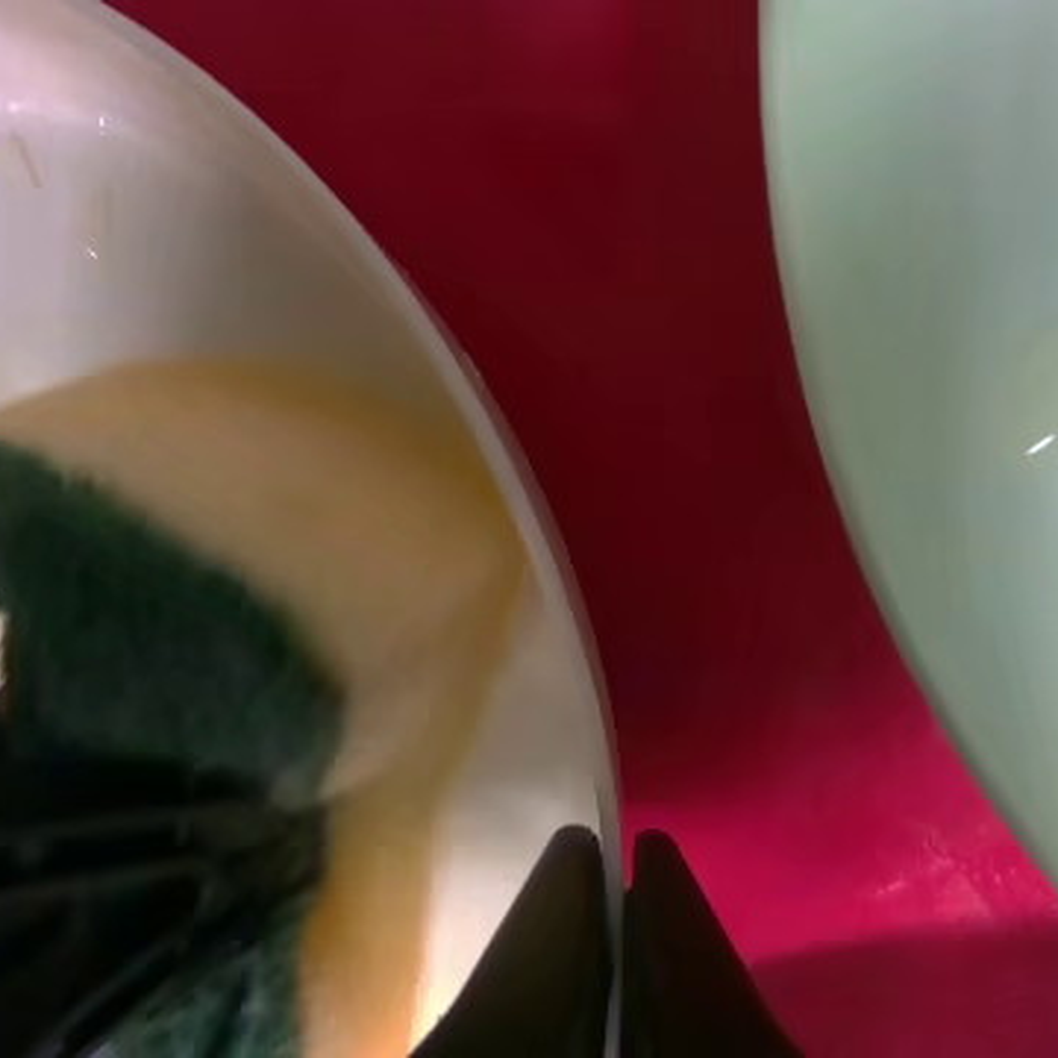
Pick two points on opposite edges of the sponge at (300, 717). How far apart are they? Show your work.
Real span ≈ 8.5 cm
Edge pixels: (152, 363), (416, 995)
Apparent span = √((416 - 152)² + (995 - 363)²) = 685 px
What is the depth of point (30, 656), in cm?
9.2
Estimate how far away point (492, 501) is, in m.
0.105
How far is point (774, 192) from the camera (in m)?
0.090
